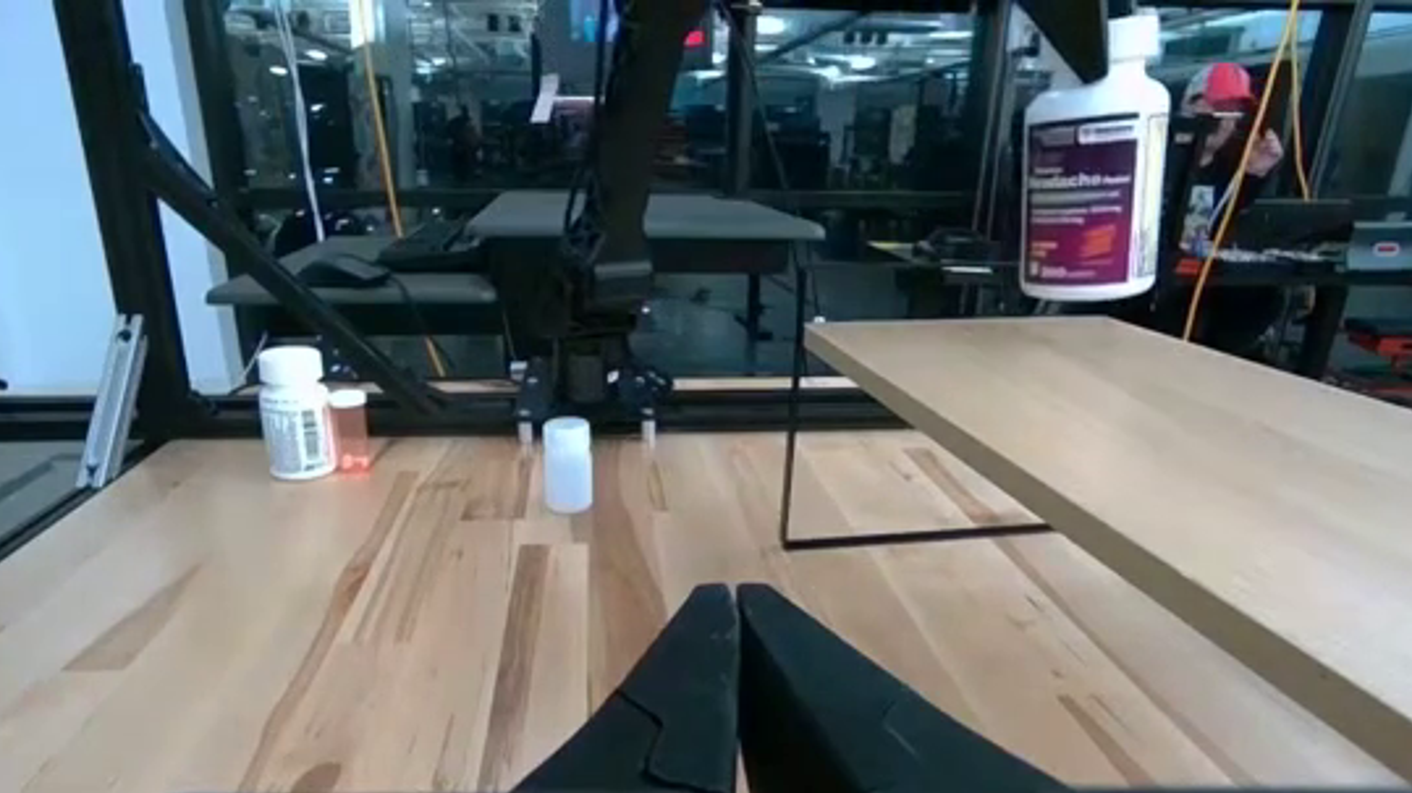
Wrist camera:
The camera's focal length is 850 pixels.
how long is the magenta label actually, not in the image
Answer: 80mm
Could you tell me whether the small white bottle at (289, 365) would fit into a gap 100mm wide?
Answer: Yep
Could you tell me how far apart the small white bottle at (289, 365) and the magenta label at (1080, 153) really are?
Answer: 534mm
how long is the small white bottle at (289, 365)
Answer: 100mm
